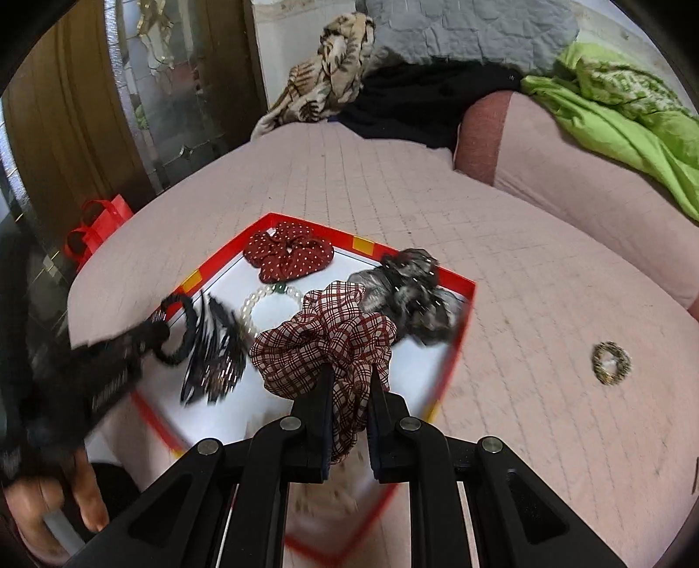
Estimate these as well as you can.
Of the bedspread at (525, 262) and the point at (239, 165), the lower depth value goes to the bedspread at (525, 262).
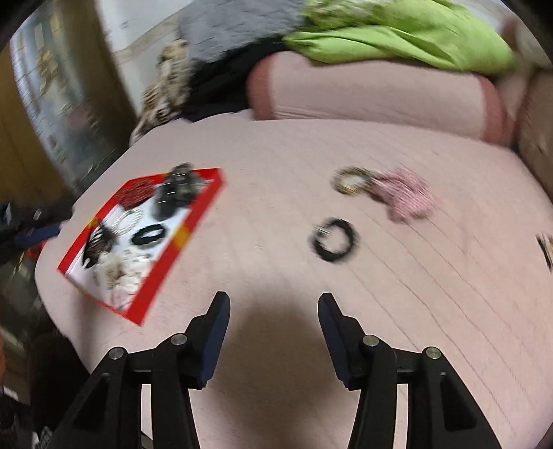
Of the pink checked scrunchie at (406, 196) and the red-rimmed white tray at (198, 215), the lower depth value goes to the pink checked scrunchie.
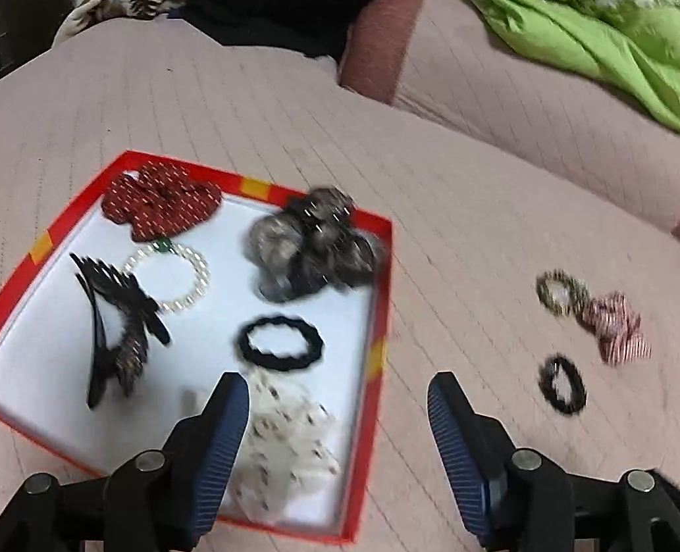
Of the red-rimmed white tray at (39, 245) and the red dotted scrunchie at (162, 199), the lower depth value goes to the red-rimmed white tray.
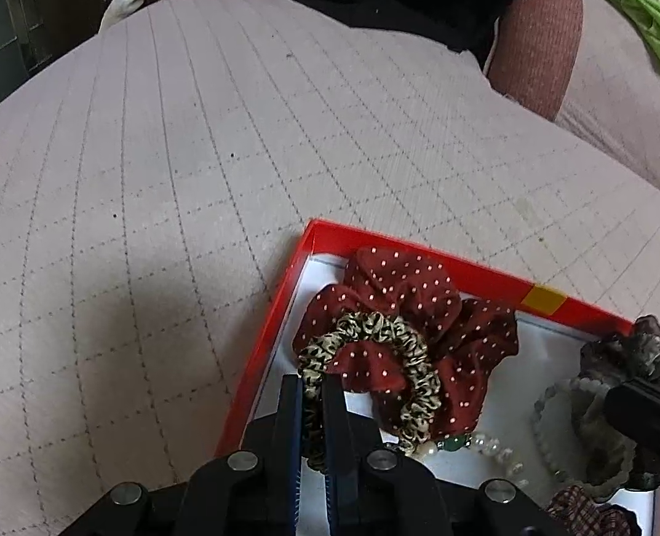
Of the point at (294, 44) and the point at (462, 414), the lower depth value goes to the point at (462, 414).
